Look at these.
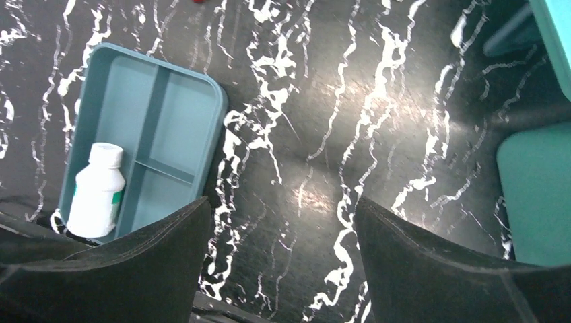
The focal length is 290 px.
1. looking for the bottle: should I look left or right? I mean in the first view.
left
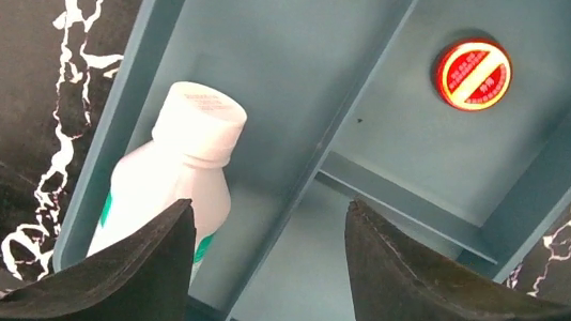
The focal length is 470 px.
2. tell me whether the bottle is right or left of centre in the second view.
left
